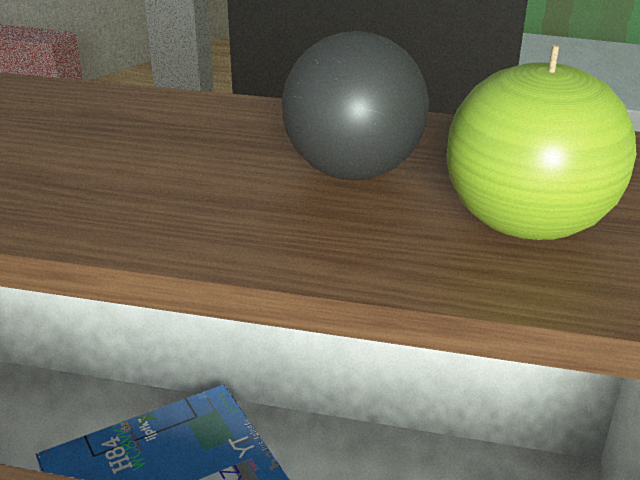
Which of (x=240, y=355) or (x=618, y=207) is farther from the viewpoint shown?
(x=240, y=355)

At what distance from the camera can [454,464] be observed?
0.425m

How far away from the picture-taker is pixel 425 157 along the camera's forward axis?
1.321ft

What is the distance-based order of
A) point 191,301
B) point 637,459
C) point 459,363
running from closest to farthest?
1. point 191,301
2. point 637,459
3. point 459,363

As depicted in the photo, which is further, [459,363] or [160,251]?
[459,363]

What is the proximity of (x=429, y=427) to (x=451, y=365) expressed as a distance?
0.046m

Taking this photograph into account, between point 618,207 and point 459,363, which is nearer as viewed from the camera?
point 618,207

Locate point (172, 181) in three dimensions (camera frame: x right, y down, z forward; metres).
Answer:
(-0.069, -0.027, 0.380)

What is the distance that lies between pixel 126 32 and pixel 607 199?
392.5 cm

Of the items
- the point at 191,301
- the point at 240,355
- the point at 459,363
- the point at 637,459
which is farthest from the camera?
the point at 240,355

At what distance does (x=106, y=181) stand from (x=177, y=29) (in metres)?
2.461

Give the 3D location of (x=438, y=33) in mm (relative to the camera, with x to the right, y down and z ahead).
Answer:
(326, -569, 2242)

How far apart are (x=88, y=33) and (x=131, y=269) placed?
3758mm

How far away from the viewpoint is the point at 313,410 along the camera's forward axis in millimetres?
456

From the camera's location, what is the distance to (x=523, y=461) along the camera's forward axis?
427mm

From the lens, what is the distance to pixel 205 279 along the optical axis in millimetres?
313

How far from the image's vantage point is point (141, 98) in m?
0.464

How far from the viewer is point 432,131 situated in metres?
0.428

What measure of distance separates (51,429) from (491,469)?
9.35 inches

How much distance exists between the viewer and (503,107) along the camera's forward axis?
305 mm

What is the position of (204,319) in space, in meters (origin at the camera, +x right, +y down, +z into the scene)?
(-0.062, 0.043, 0.438)

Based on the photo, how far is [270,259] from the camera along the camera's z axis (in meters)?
0.325

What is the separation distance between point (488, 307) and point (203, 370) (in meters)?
0.210
